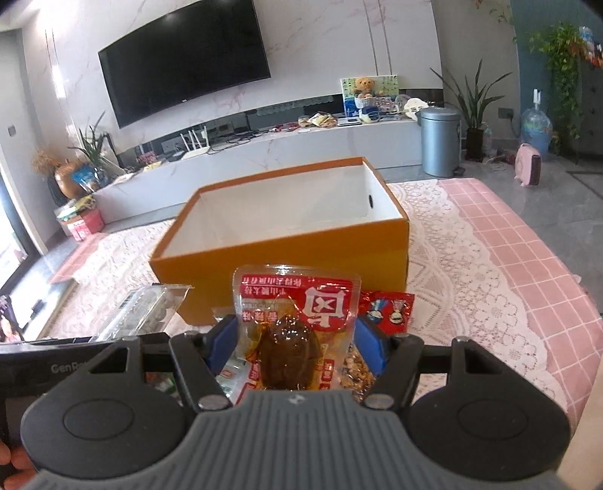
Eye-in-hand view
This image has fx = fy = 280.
Depth comparison of pixel (296, 229) and the red meat pouch located at (297, 320): the farther is pixel (296, 229).
Straight-line distance, the orange box located at (286, 241) to the red meat pouch located at (297, 320): 0.155 m.
The distance from the camera to pixel (279, 55) is 1.511 m.
Measured from the camera, the orange box located at (286, 241) is 0.280 m away.
